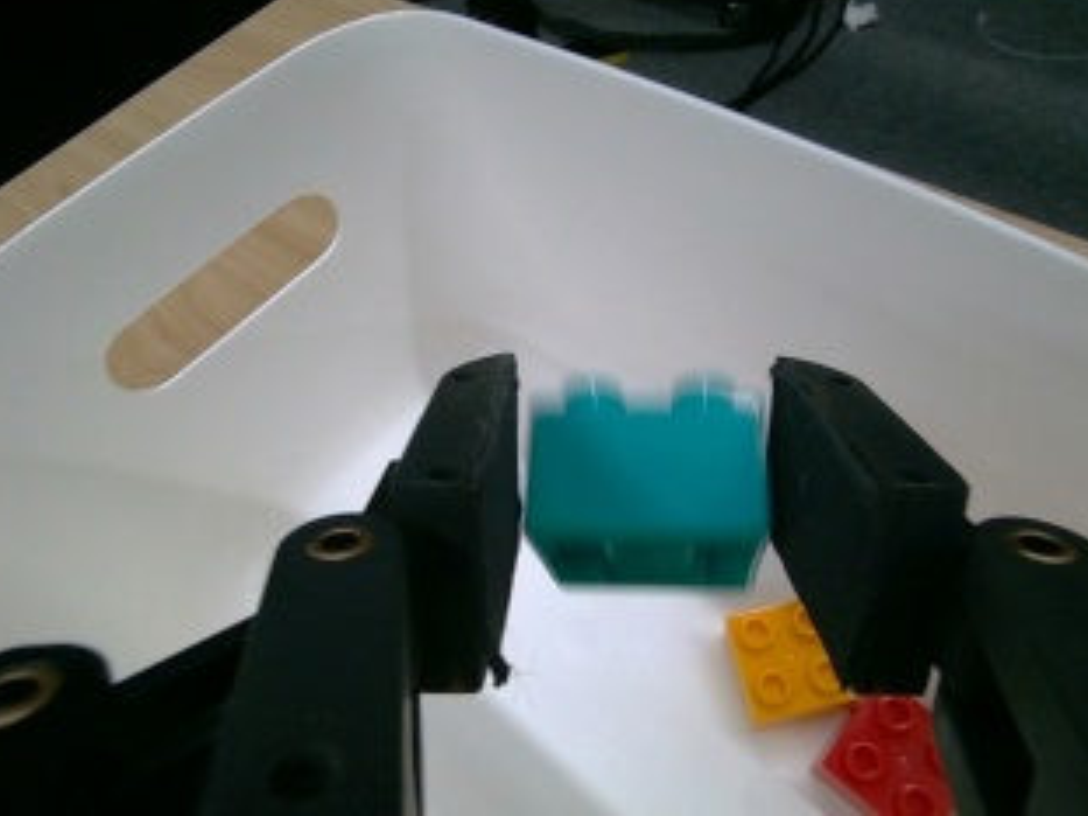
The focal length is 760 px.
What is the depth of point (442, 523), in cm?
7.4
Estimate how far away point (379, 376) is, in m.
0.30
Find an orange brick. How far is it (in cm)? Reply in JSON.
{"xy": [788, 663], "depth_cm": 22.1}
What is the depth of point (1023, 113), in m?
1.30
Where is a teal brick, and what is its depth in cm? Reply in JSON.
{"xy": [648, 485], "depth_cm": 9.6}
